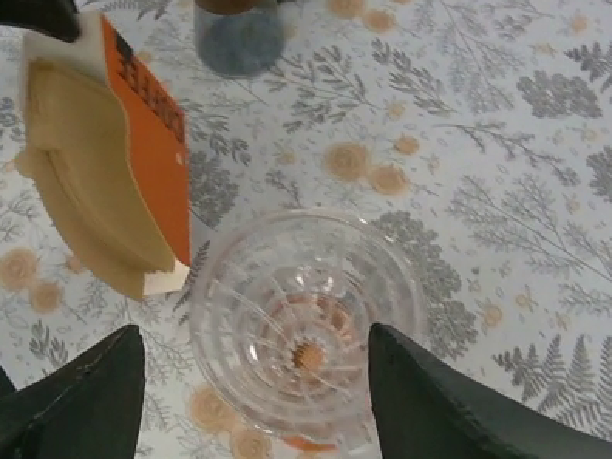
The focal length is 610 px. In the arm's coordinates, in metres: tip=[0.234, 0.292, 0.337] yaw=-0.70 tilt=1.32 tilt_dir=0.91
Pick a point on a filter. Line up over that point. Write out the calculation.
Filter: pixel (292, 289)
Going straight down, the gripper lands at: (291, 433)
Offset right in the image ≈ 0.001 m
Offset up in the image ≈ 0.077 m
Image right, in the arm's axes = (cos(yaw), sin(yaw)) = (cos(-0.70), sin(-0.70)) = (0.765, -0.644)
Image up, in the arm's axes = (-sin(yaw), cos(yaw)) = (0.644, 0.765)
Move = offset right × image right + offset up × image up = 0.001 × (0.765, -0.644) + 0.077 × (0.644, 0.765) = (0.050, 0.058) m
Target = tip + move = (0.234, 0.292) + (0.050, 0.058) = (0.284, 0.350) m
Length of the move = √(0.050² + 0.058²) = 0.077 m
Lined up before the move (within 0.02 m)? 0.077 ≥ 0.02, so no
